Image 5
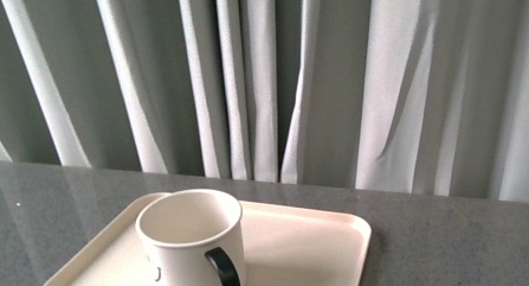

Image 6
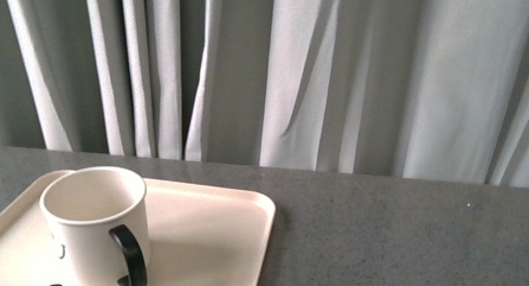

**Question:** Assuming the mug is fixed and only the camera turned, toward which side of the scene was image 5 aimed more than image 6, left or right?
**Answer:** Left.

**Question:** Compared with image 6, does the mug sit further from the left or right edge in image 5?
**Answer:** Left.

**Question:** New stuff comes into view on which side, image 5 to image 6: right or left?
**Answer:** Right.

